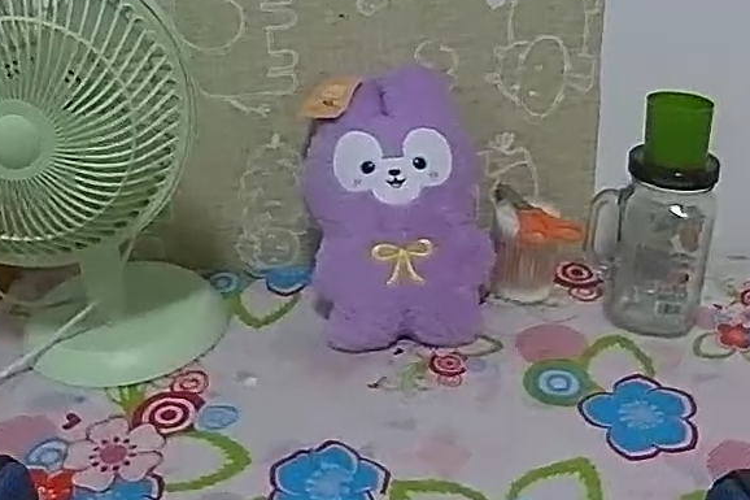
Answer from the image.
To nest the green cup onto the purple plush toy, which horizontal direction must the green cup move as the camera sees it: right or left? Answer in JSON. -> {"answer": "left"}
Would a line sliding down from the top of the photo reach the green cup before the purple plush toy? Answer in JSON. -> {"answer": "yes"}
To slide the green cup away from the centre of the photo, which side of it should you push on, left or right? Answer in JSON. -> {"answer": "left"}
If an object sitting exactly at the photo's centre swapped places with the green desk fan, which way would the green desk fan move, right or left? Answer in JSON. -> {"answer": "right"}
If your eyes travel down the frame, which of the purple plush toy or the green cup is the final one they meet? Answer in JSON. -> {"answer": "the purple plush toy"}
Suppose the image is rotated so its right edge becomes the top edge. Would the purple plush toy be below or above the green desk fan? Answer in JSON. -> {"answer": "above"}
